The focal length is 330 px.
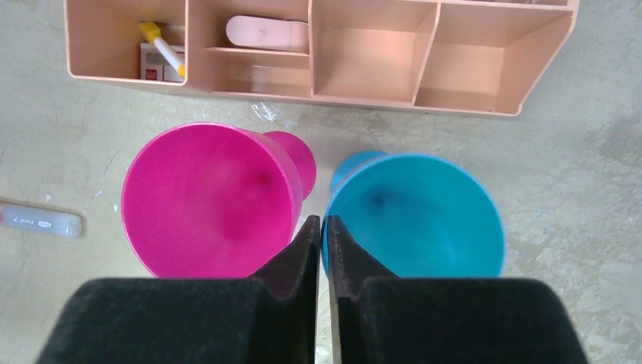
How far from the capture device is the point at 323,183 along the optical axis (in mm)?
314

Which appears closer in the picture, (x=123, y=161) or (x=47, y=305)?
(x=123, y=161)

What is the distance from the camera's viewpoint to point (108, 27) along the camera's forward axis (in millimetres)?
248

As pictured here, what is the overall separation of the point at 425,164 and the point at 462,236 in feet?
0.13

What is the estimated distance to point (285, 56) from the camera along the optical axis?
0.24 metres

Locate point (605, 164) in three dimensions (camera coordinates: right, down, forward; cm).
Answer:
(25.3, -2.1, 29.6)

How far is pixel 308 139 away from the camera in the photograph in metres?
0.31

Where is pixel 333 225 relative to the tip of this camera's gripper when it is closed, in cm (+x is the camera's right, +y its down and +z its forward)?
(0.4, -0.1, -2.4)

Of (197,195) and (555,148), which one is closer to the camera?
(197,195)

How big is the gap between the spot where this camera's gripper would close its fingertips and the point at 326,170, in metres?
0.17

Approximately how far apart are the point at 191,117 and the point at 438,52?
0.766ft

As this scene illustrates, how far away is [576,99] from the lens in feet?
0.95

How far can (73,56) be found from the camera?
0.22 metres

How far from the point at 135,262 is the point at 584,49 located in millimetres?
469

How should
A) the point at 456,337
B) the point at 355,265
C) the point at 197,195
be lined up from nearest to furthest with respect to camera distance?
1. the point at 456,337
2. the point at 355,265
3. the point at 197,195

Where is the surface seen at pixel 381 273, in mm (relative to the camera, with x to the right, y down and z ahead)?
(14, 22, 83)

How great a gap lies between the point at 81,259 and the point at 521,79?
447mm

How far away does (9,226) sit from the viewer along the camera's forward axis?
1.072 feet

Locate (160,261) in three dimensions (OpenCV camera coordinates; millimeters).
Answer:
(-83, 37, 164)

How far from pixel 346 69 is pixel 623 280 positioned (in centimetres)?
32.9

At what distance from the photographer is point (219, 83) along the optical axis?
27.2 cm

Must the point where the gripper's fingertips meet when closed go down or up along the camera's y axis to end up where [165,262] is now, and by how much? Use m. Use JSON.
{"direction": "down", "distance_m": 0.023}

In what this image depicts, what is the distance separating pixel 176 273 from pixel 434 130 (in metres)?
0.24

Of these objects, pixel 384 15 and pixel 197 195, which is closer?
pixel 197 195

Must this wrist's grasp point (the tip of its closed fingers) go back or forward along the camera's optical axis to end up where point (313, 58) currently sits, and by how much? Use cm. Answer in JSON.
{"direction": "forward", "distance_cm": 8.8}

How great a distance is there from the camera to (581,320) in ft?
1.05

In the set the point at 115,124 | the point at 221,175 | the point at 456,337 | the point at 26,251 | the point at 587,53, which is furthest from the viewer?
the point at 26,251
